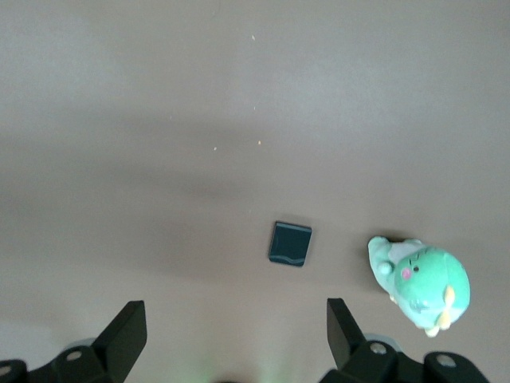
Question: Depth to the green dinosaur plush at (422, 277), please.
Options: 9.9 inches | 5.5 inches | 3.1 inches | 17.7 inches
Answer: 17.7 inches

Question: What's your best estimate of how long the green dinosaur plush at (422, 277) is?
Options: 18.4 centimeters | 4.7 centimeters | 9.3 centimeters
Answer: 18.4 centimeters

